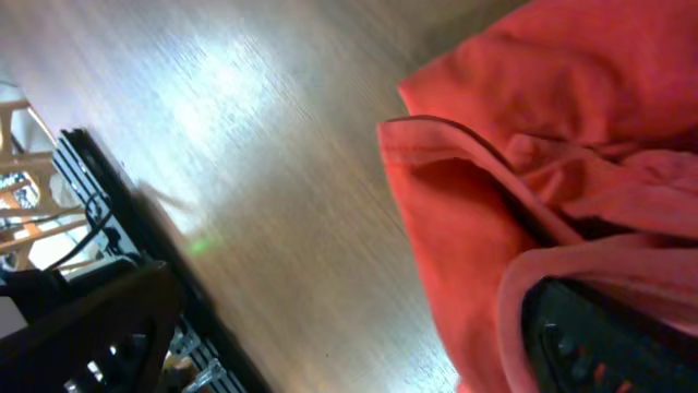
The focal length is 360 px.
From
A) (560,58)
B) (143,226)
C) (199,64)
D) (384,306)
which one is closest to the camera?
(560,58)

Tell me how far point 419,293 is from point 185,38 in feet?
0.969

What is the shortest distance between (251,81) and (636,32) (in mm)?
248

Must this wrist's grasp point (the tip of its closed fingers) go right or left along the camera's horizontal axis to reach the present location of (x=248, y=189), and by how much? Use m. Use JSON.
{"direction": "left", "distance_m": 0.089}

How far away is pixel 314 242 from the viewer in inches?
11.86

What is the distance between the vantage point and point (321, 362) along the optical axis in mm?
334

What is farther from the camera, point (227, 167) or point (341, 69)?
point (227, 167)

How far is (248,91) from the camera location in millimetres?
295

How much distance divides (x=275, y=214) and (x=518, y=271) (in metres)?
0.242

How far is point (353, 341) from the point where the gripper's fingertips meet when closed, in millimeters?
232

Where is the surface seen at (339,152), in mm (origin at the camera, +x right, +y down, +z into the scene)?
(-5, -32, 268)

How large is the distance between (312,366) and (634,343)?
32.1cm

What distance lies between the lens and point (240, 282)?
361mm

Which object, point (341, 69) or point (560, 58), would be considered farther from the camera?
point (341, 69)

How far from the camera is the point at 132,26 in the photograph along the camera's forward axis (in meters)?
0.345

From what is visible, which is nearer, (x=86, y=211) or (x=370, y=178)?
(x=370, y=178)

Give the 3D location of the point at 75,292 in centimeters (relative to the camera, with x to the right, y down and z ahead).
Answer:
(-26.1, 9.3, 33.8)

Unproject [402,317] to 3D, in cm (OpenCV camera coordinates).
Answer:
(4.5, 9.5, 27.7)

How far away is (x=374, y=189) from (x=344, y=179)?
26 millimetres

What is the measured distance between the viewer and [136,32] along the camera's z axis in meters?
0.343

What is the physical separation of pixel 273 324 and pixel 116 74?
1.024 ft

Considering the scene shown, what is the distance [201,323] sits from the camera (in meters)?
0.395

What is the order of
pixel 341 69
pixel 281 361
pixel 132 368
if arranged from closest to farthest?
pixel 132 368 → pixel 341 69 → pixel 281 361

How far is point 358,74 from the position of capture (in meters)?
0.246

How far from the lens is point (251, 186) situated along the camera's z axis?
0.320 meters

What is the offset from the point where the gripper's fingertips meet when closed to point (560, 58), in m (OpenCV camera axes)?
(0.101, -0.099, 0.071)

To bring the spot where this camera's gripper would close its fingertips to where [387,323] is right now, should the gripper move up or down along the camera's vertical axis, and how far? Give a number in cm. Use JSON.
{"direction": "down", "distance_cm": 6.9}
